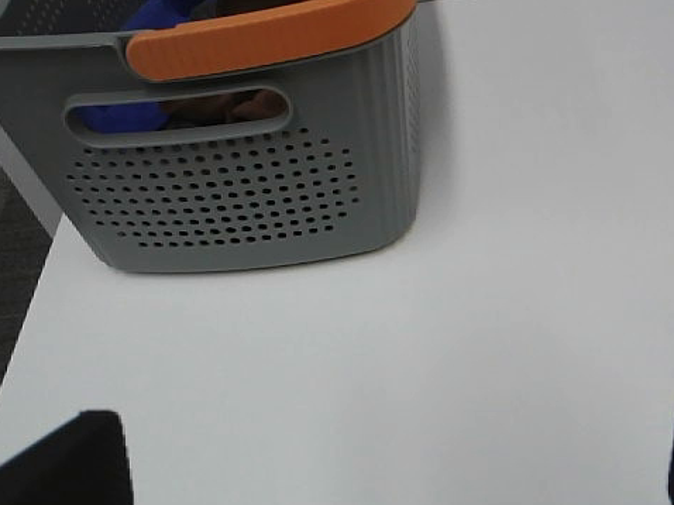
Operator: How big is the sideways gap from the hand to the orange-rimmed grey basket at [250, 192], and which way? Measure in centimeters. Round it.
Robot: My estimate is 8 centimeters to the left.
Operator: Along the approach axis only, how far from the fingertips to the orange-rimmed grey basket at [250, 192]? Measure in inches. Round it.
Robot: About 12 inches along the axis.
